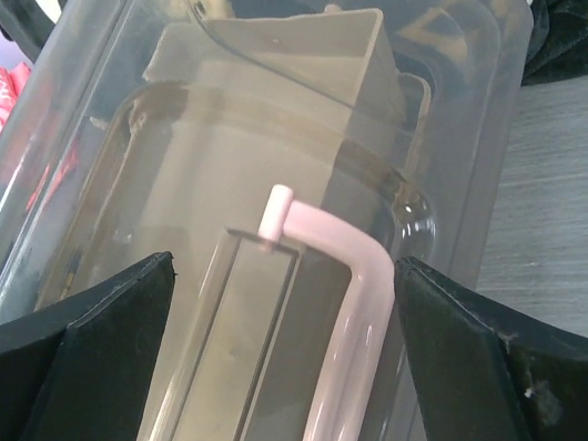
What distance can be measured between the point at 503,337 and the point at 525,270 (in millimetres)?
311

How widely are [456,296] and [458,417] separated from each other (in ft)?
0.087

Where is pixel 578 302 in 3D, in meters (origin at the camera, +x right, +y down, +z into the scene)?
(0.215, 0.062, 0.330)

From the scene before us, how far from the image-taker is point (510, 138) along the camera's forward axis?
38.8cm

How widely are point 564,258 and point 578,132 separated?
0.109 meters

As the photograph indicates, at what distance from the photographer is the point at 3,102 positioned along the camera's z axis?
0.651 meters

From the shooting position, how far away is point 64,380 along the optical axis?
7.9 centimetres

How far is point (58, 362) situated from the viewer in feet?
0.253

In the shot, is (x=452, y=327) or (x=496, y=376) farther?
(x=452, y=327)

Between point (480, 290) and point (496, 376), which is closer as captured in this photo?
point (496, 376)

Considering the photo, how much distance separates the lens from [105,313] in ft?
0.317

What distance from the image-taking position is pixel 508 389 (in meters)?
0.074

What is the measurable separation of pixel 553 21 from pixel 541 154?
12.1 cm

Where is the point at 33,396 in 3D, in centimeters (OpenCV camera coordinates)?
(-4.2, 2.9, 7.0)

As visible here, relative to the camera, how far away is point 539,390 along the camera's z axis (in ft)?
0.212

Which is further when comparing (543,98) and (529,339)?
(543,98)

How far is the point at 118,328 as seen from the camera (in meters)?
0.103
